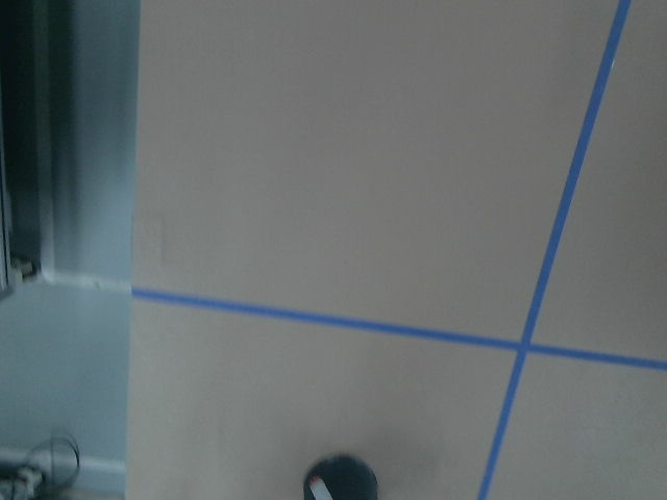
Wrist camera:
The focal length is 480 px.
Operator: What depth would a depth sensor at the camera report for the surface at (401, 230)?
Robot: About 0.456 metres from the camera.
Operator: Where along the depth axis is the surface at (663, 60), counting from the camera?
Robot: Estimated at 0.414 metres.
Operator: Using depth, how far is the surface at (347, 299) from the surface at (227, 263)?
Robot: I get 0.122 metres.
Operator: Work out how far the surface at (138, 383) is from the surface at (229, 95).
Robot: I get 0.306 metres.
